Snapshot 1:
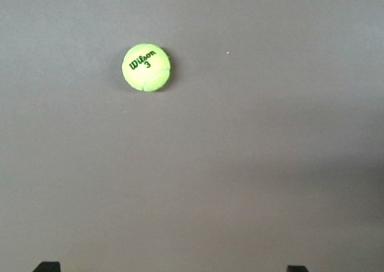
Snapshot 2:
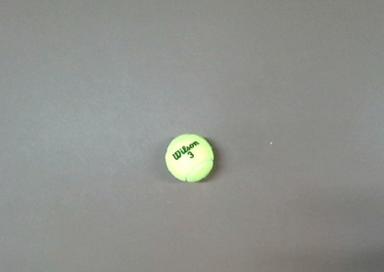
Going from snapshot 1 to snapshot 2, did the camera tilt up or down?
Up.
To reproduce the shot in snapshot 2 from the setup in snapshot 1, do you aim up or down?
Up.
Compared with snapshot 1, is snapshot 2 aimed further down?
No.
